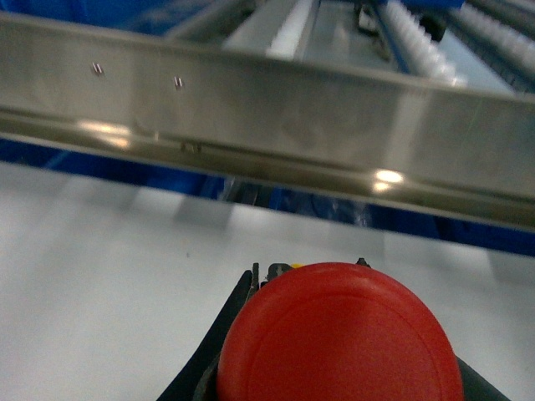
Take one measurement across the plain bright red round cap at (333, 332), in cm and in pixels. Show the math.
True span ≈ 4.0 cm
Edge pixels: (229, 332), (443, 332)
Span in pixels = 443 - 229 = 214 px
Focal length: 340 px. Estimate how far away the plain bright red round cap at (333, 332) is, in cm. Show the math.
Distance from the camera = focal length × true span / span in pixels = 340 × 4.0 / 214 = 6.4 cm
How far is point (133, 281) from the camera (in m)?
0.30
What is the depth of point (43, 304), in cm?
28.3
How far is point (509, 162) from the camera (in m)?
0.22
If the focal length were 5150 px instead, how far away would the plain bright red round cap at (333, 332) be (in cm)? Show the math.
Distance from the camera = focal length × true span / span in pixels = 5150 × 4.0 / 214 = 96.3 cm
